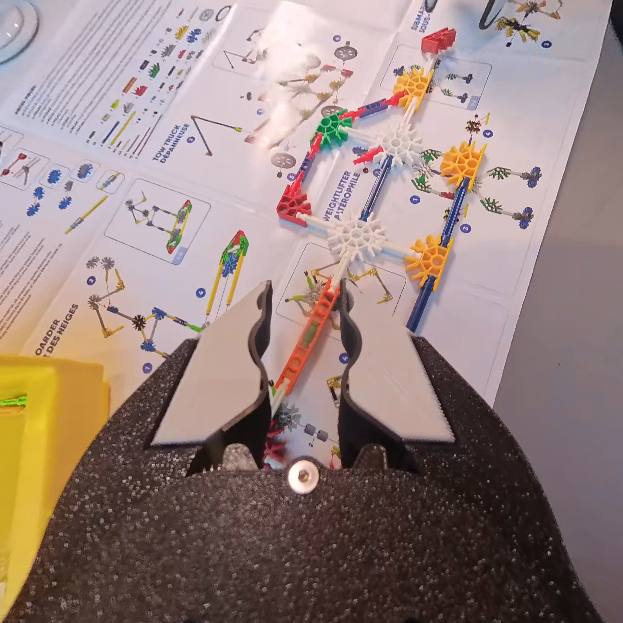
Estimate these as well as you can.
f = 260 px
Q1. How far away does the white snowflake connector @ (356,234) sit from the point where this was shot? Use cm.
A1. About 17.6 centimeters from the camera.

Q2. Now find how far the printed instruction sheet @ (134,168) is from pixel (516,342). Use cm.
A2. About 29.2 centimeters.

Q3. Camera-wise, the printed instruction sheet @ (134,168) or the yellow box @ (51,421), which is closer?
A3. The yellow box, I think.

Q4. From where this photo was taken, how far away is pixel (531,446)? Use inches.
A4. Depth: 5.6 inches.

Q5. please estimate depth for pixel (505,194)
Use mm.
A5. Estimated at 176 millimeters.

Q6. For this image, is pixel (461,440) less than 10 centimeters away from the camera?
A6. yes

